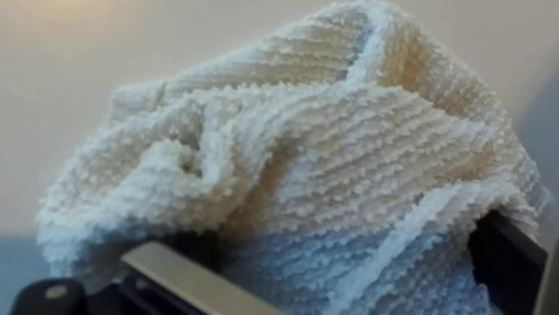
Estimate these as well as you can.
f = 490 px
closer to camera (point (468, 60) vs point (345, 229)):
Point (345, 229)
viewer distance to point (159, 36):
0.15 m
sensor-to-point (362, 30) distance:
0.14 m
